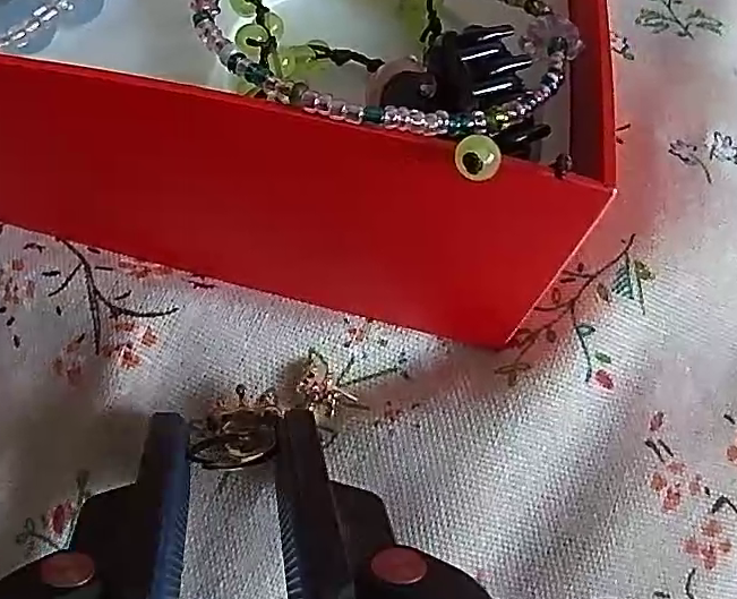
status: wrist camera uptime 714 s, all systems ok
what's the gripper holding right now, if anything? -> nothing gripped, gold jewellery between the jaws
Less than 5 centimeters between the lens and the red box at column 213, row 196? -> no
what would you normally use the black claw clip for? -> it's normally used to hold hair in place.
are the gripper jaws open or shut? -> open
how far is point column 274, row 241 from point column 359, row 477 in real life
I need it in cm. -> ~4.6 centimeters
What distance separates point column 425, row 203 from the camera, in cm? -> ~10.1 centimeters
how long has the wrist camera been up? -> the wrist camera has been up for 714 s.
